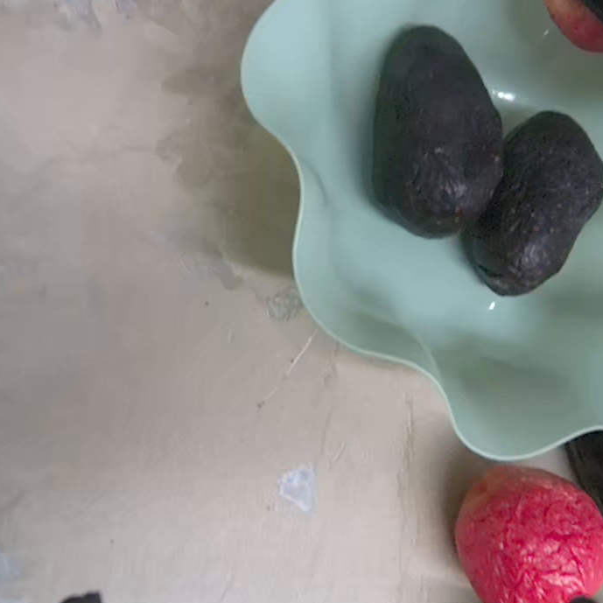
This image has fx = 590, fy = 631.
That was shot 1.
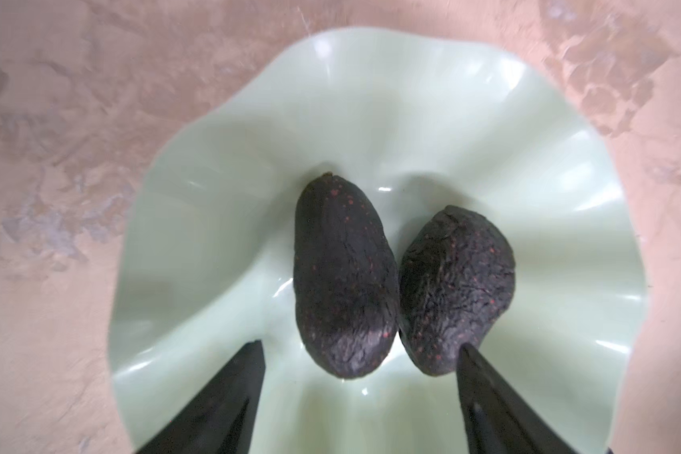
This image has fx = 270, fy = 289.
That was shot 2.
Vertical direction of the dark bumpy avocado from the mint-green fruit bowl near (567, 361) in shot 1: up
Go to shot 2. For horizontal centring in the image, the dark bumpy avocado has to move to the left.
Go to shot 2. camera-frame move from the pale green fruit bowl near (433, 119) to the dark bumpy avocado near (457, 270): 1 cm right, 7 cm down and 0 cm back
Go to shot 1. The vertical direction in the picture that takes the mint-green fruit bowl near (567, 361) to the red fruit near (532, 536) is down.
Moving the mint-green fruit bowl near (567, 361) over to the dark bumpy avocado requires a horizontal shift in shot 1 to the left.
